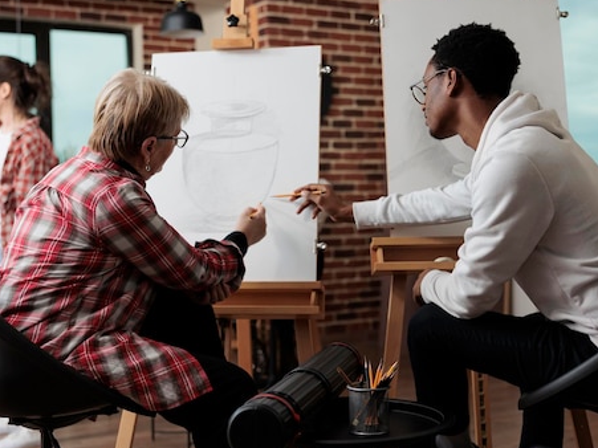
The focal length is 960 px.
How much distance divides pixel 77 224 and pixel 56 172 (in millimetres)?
161

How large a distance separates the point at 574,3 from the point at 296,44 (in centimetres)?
174

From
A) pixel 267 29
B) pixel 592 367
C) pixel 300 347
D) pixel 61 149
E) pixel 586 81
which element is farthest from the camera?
pixel 61 149

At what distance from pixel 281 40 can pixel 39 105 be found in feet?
7.45

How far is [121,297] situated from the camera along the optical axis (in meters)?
2.06

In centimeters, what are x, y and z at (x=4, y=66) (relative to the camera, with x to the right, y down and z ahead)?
(-118, -63, 384)

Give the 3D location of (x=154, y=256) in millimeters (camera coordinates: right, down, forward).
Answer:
(-304, 68, 2019)

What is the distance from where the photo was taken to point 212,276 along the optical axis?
2145 mm

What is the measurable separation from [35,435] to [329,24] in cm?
342

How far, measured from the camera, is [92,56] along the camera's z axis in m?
7.10

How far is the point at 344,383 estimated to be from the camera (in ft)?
6.57

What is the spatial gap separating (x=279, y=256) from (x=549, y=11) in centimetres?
114

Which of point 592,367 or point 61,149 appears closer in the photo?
point 592,367

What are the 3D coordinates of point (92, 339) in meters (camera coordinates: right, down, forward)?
(-0.43, 0.24, 1.99)

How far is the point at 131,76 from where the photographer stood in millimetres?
2175

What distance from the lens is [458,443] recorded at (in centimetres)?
218

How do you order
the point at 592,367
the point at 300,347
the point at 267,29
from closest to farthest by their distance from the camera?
1. the point at 592,367
2. the point at 300,347
3. the point at 267,29

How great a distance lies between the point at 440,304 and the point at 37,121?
2.29 metres

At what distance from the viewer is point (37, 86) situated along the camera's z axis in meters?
3.92

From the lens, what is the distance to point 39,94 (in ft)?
13.0

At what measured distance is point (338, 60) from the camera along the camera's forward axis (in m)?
6.15

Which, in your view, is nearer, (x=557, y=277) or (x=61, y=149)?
(x=557, y=277)
